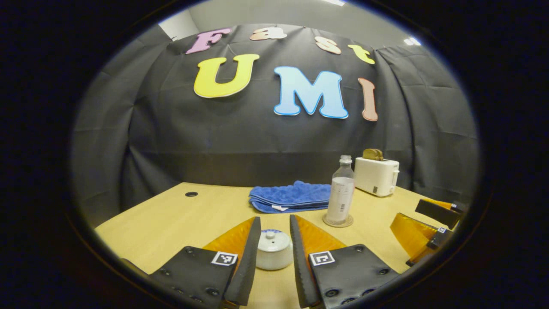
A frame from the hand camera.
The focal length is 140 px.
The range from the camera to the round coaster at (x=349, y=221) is 32 cm.
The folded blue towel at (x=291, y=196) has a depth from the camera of 49 cm.
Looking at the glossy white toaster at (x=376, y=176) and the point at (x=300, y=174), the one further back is the point at (x=300, y=174).
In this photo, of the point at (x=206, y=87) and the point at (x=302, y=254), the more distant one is the point at (x=206, y=87).
